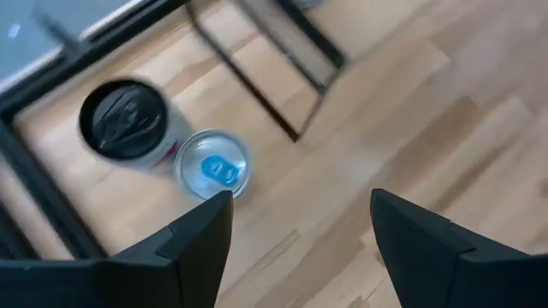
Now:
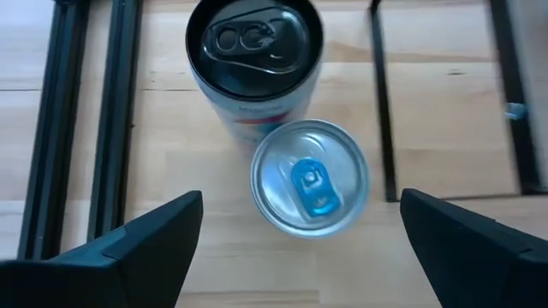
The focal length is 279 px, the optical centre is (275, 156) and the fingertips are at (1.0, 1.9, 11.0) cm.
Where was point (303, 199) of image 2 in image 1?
[218, 180]
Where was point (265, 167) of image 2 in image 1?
[187, 179]
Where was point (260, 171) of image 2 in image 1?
[186, 183]
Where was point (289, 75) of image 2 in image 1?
[160, 123]
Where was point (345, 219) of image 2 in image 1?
[247, 174]
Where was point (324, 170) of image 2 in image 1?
[219, 157]
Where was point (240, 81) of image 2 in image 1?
[137, 145]
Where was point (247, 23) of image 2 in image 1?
[114, 114]
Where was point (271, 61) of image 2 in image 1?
[143, 123]
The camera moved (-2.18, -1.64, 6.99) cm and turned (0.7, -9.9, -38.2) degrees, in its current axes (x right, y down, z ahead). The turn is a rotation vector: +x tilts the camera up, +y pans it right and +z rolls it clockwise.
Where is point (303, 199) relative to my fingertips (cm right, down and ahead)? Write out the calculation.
Match in image 1: (218, 180)
Lens distortion: small
Corrected for the turn = (218, 180) rotated by (-0.7, 9.9, 38.2) degrees = (260, 158)
Shift in x = 260 − 303 = -43 px
Pixels from centre = 260 − 275 = -15 px
Depth = (focal length × move right − pixels from centre × move ahead) ÷ shift = (279 × (-2.18) − (-15) × 6.99) ÷ (-43) = (-608.22 − (-104.85)) ÷ (-43) = -503.37 ÷ (-43) = 11.7 cm
Right of the camera = (x − centre x) × depth ÷ focal length = (303 − 275) × 11.7 ÷ 279 = 1.2 cm
Down from the camera = (y − centre y) × depth ÷ focal length = (199 − 156) × 11.7 ÷ 279 = 1.8 cm
Offset = (right, down, depth) − fingertips = (1.2, 1.8, 11.7) − (1.0, 1.9, 11.0) = (0.2, -0.1, 0.7) cm
Between the fingers? maybe
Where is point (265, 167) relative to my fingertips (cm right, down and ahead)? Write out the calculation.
Match in image 1: (187, 179)
Lens distortion: small
Corrected for the turn = (187, 179) rotated by (-0.7, 9.9, 38.2) degrees = (238, 139)
Shift in y = 139 − 167 = -28 px
Pixels from centre = 139 − 156 = -17 px
Depth = (focal length × move down − pixels from centre × move ahead) ÷ shift = (279 × (-1.64) − (-17) × 6.99) ÷ (-28) = (-457.56 − (-118.83)) ÷ (-28) = -338.73 ÷ (-28) = 12.1 cm
Right of the camera = (x − centre x) × depth ÷ focal length = (265 − 275) × 12.1 ÷ 279 = -0.4 cm
Down from the camera = (y − centre y) × depth ÷ focal length = (167 − 156) × 12.1 ÷ 279 = 0.5 cm
Offset = (right, down, depth) − fingertips = (-0.4, 0.5, 12.1) − (1.0, 1.9, 11.0) = (-1.4, -1.4, 1.1) cm
Between the fingers? no
